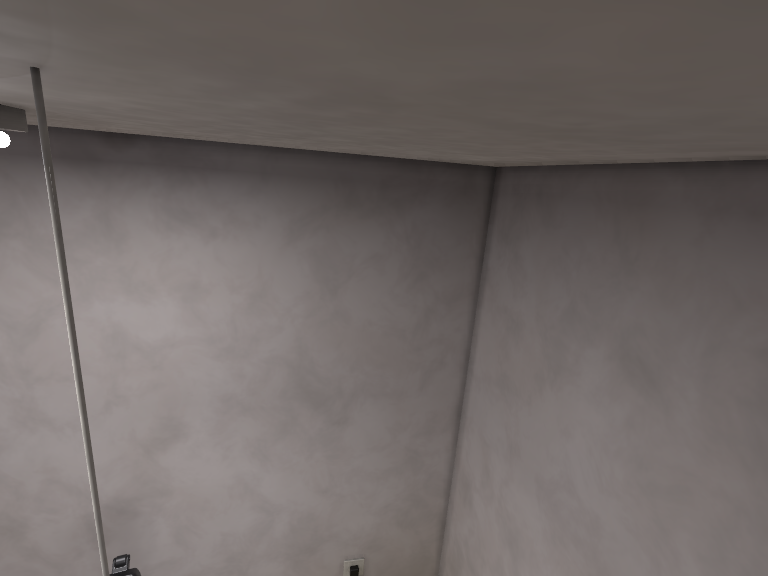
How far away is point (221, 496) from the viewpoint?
141.7 cm

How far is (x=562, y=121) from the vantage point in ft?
1.244

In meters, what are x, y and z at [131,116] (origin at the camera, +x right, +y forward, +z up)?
(-0.400, 0.632, 0.272)

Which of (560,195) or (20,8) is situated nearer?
(20,8)

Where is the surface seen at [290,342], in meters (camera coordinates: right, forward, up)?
(-0.308, 1.313, -0.179)

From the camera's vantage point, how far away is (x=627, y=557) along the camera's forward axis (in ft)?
2.516

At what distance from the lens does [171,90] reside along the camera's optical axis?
37.6 centimetres

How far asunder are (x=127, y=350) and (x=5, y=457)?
0.506 meters

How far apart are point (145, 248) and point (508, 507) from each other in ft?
4.289

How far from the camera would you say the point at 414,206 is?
127.4 cm

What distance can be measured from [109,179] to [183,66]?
3.321 ft

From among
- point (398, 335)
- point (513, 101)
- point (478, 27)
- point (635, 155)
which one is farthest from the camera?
point (398, 335)

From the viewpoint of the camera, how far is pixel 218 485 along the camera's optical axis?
140.3cm

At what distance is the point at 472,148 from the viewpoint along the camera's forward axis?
0.726 m

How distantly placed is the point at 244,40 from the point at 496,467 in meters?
1.335

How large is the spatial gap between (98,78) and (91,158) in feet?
2.961

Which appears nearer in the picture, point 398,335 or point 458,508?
point 398,335

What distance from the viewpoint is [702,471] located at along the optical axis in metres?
0.630

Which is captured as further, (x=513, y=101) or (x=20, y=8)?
(x=513, y=101)

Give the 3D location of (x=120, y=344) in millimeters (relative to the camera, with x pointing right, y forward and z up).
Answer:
(-796, 1204, -171)

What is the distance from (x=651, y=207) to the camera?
2.387 feet

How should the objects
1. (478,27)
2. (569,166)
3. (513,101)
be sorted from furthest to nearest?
(569,166) > (513,101) > (478,27)

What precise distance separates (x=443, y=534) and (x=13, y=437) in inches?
61.89
